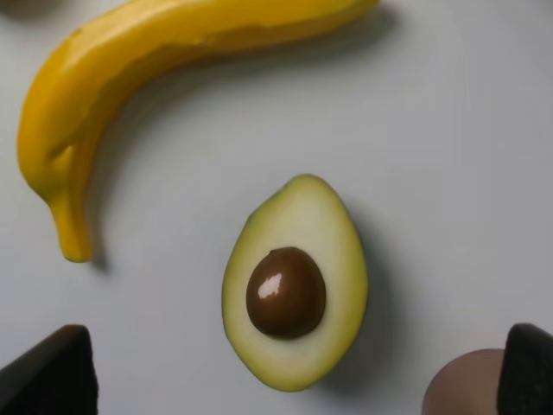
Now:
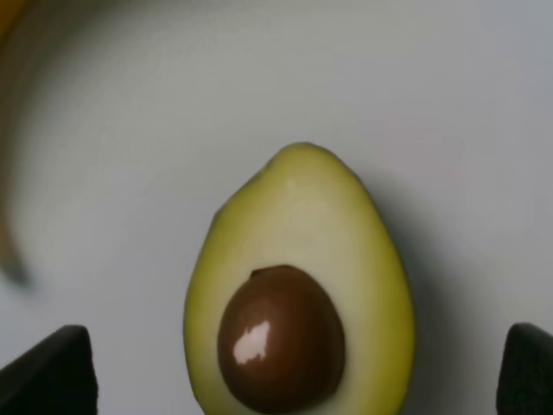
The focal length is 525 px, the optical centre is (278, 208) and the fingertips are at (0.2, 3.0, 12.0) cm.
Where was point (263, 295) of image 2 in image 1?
[278, 260]
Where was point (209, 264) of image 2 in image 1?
[242, 245]
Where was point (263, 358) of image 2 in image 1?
[277, 294]
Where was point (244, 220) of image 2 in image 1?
[266, 218]
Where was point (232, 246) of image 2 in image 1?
[258, 234]
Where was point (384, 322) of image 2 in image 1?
[352, 280]
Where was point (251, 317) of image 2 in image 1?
[270, 271]
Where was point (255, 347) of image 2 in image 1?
[272, 288]
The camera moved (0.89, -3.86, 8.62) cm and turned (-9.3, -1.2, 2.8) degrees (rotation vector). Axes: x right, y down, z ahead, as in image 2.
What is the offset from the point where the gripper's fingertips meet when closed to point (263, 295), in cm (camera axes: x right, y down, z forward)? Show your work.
In image 1: (278, 260)
Lens distortion: small
Without the rotation = (278, 260) rotated by (9.3, 1.2, -2.8) degrees = (289, 174)
Parallax in y = 174 - 295 = -121 px
Pixels from centre = 174 - 208 = -34 px
Depth = (focal length * move down - pixels from centre * move ahead) / parallax = (525 * (-3.86) - (-34) * 8.62) / (-121) = (-2026.5 - (-293.08)) / (-121) = -1733.42 / (-121) = 14.3 cm
Right of the camera = (x - centre x) * depth / focal length = (263 - 278) * 14.3 / 525 = -0.4 cm
Down from the camera = (y - centre y) * depth / focal length = (295 - 208) * 14.3 / 525 = 2.4 cm
From the fingertips = (right, down, depth) - fingertips = (-0.4, 2.4, 14.3) - (0.2, 3.0, 12.0) = (-0.6, -0.6, 2.3) cm
Would the fingertips close on that exact spot? no
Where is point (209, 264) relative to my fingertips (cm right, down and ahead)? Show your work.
In image 1: (242, 245)
Lens distortion: small
Without the rotation = (242, 245) rotated by (9.3, 1.2, -2.8) degrees = (253, 161)
Parallax in y = 161 - 264 = -103 px
Pixels from centre = 161 - 208 = -47 px
Depth = (focal length * move down - pixels from centre * move ahead) / parallax = (525 * (-3.86) - (-47) * 8.62) / (-103) = (-2026.5 - (-405.14)) / (-103) = -1621.36 / (-103) = 15.7 cm
Right of the camera = (x - centre x) * depth / focal length = (209 - 278) * 15.7 / 525 = -2.1 cm
Down from the camera = (y - centre y) * depth / focal length = (264 - 208) * 15.7 / 525 = 1.7 cm
From the fingertips = (right, down, depth) - fingertips = (-2.1, 1.7, 15.7) - (0.2, 3.0, 12.0) = (-2.3, -1.3, 3.7) cm
Would the fingertips close on that exact spot? no
